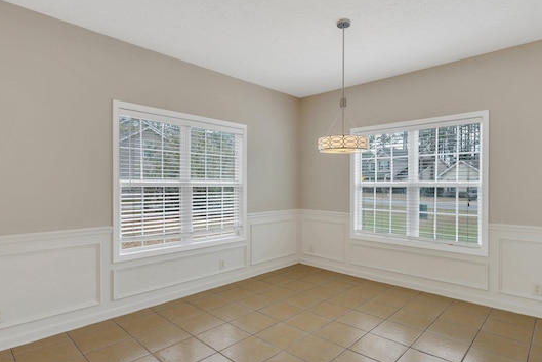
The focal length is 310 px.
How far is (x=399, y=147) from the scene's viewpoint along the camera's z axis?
4.30 m

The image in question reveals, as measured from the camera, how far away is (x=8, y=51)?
2819mm

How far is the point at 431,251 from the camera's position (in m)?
3.89

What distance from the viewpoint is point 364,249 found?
15.0ft

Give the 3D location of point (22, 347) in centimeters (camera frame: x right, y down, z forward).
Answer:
(-213, 143, 276)

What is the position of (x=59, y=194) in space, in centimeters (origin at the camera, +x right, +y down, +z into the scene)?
(-198, 13, 305)

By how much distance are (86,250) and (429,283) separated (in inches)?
158

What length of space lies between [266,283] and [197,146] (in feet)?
6.96

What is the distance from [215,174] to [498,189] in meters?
3.46

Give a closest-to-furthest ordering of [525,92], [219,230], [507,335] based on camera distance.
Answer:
[507,335], [525,92], [219,230]

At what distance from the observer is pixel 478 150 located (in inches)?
141

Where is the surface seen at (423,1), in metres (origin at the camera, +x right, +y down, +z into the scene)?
(1.27, -1.48, 2.55)

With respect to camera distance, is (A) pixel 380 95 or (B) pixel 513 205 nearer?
(B) pixel 513 205

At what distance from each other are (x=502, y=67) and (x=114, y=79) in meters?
4.24

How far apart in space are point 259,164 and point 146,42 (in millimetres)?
2200

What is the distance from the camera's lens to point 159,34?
129 inches

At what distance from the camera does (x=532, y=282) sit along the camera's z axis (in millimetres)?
3157

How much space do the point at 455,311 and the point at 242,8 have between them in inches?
149

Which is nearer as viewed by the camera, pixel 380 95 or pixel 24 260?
pixel 24 260

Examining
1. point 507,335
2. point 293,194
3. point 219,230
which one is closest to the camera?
point 507,335

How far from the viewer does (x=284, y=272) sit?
16.2ft

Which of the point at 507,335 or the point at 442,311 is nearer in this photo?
the point at 507,335

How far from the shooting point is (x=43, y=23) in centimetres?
299
